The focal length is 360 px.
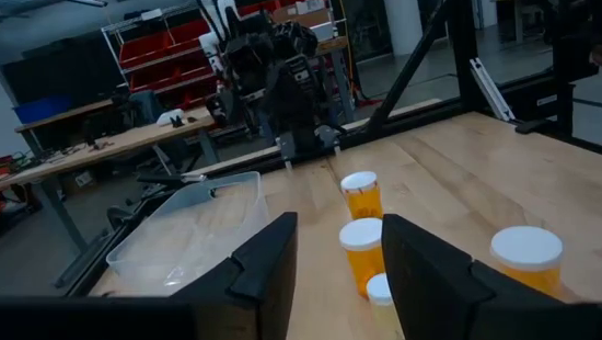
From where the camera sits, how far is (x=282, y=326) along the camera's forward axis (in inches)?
3.22

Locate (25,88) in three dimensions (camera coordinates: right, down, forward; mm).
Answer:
(-3251, -965, 4278)

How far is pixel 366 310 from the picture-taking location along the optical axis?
0.332 metres

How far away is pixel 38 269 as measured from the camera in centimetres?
269.1

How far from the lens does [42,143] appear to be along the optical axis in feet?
9.919

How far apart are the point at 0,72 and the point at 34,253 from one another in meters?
2.610

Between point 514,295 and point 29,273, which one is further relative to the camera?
point 29,273

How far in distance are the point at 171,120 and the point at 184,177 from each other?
1.504 metres

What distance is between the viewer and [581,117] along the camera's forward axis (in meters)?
2.424

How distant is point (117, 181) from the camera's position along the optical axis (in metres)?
4.150

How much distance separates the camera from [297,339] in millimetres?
324

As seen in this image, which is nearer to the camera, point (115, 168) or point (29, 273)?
point (29, 273)

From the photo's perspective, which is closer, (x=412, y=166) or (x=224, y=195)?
(x=412, y=166)

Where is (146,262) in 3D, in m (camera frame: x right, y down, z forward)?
(-0.232, 0.139, 0.537)

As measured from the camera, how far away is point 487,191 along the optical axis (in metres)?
0.458

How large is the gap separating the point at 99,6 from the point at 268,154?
14.994 ft

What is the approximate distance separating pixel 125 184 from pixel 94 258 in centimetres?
371.5

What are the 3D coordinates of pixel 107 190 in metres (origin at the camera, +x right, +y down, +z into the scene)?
(-2.119, 0.222, 3.955)

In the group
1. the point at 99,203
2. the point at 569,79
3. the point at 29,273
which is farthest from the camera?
the point at 99,203

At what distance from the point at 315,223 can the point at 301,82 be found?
8.82 inches

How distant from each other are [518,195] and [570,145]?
0.165 m

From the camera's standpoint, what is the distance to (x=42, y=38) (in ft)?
14.109

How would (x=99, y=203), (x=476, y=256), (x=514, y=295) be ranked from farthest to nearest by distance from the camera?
1. (x=99, y=203)
2. (x=476, y=256)
3. (x=514, y=295)
